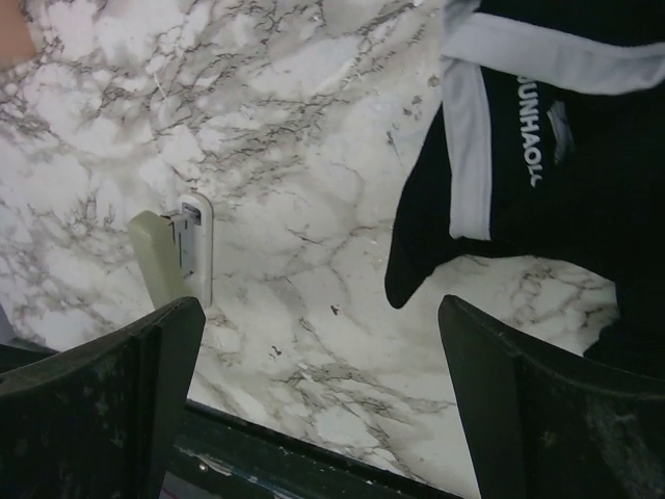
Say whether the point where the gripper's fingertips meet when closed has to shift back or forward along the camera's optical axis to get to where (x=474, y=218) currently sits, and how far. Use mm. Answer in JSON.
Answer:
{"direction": "forward", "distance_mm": 32}

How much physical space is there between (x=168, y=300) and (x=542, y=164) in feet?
0.867

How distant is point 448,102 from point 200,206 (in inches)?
7.73

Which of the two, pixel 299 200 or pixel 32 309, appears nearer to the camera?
pixel 299 200

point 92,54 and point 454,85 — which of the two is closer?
point 454,85

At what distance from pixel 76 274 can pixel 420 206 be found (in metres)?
0.437

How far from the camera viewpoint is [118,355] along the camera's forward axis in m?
0.093

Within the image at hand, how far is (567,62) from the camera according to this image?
0.139m

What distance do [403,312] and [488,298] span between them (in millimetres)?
53

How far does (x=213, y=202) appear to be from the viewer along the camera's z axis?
30.3 centimetres

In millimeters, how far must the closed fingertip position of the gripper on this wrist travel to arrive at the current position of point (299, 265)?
134

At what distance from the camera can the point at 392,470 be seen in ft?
1.021

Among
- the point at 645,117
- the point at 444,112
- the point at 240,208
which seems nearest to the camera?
the point at 645,117

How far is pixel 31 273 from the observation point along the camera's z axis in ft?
1.756

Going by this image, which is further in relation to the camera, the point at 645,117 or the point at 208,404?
the point at 208,404

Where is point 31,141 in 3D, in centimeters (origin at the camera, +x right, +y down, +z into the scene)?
(-30.8, -11.2, 40.7)

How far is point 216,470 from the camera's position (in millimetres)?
460

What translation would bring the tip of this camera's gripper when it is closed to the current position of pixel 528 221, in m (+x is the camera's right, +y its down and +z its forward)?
(0.082, -0.032, 0.011)

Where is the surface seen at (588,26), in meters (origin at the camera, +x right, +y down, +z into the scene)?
(0.084, -0.075, 0.134)

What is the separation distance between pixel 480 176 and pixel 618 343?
0.089 meters

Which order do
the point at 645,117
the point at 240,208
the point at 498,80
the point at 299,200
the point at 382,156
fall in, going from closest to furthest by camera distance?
the point at 645,117 → the point at 498,80 → the point at 382,156 → the point at 299,200 → the point at 240,208

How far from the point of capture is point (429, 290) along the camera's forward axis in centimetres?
23.6

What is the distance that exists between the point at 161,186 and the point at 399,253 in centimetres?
22.0

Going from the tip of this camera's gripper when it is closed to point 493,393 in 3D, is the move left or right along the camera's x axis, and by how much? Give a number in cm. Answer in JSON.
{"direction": "right", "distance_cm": 4.4}

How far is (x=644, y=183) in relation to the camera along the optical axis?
14.1 centimetres

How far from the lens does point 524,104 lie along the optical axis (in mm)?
156

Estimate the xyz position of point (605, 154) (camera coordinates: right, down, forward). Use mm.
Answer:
(96, -35, 144)
